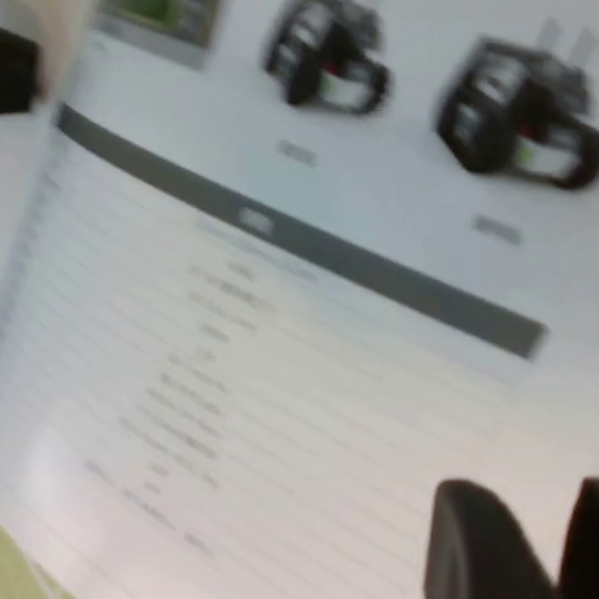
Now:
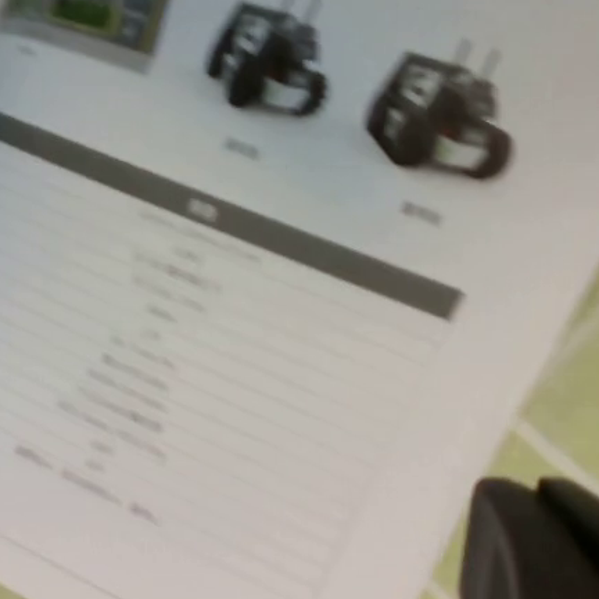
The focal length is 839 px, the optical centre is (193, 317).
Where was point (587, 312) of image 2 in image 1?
out of view
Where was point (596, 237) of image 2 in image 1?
out of view
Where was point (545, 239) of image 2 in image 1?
out of view
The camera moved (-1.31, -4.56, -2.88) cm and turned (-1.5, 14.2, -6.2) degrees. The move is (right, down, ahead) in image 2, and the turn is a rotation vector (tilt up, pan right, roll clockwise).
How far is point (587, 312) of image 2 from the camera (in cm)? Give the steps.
In image 1: out of view, so can't triangulate
Depth by eye ≈ 17.2 cm
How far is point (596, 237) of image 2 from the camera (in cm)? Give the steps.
In image 1: out of view, so can't triangulate
Depth by eye ≈ 17.2 cm
